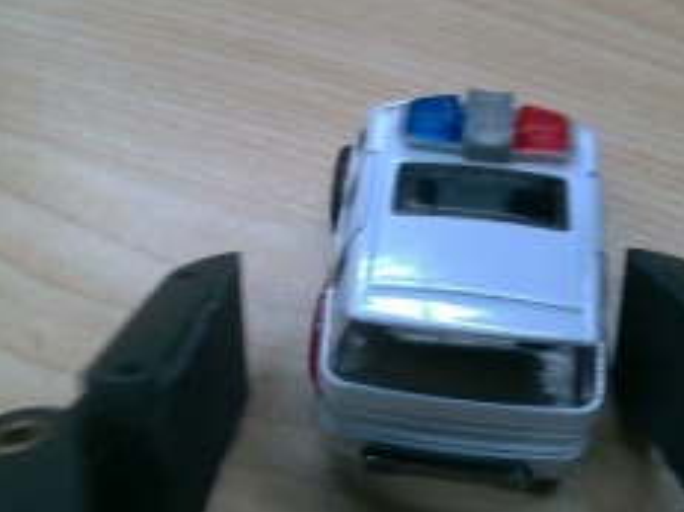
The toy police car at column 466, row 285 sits 3.4 inches from the camera.
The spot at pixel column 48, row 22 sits 6.1 inches from the camera.
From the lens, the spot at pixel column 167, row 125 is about 5.4 inches away.
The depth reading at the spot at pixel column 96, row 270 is 4.7 inches.
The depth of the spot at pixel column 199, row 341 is 2.9 inches.
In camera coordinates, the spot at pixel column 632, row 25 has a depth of 5.7 inches.
